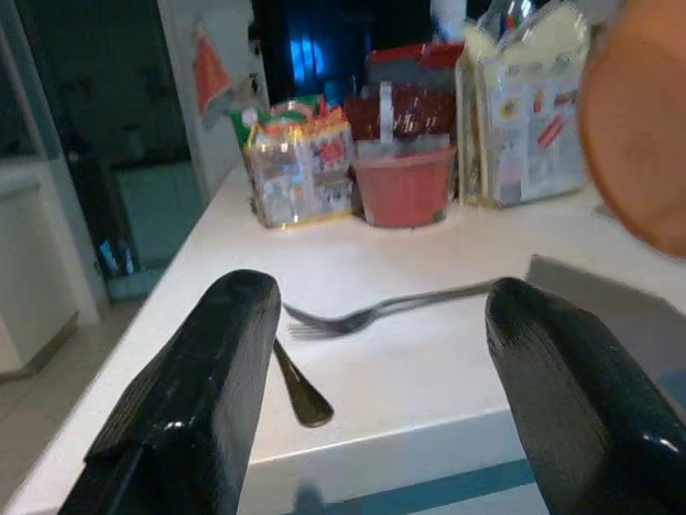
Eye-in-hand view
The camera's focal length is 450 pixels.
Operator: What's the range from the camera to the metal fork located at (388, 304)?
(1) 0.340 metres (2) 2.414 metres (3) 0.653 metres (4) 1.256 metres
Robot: 1
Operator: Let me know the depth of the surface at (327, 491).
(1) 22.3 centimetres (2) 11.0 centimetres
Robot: 1
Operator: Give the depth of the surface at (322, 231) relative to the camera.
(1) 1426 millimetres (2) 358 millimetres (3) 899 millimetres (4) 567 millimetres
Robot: 4
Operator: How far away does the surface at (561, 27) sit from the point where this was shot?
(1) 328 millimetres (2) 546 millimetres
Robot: 2
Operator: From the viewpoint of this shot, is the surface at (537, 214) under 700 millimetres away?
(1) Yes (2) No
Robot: 1
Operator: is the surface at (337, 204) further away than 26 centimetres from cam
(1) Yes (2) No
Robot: 1
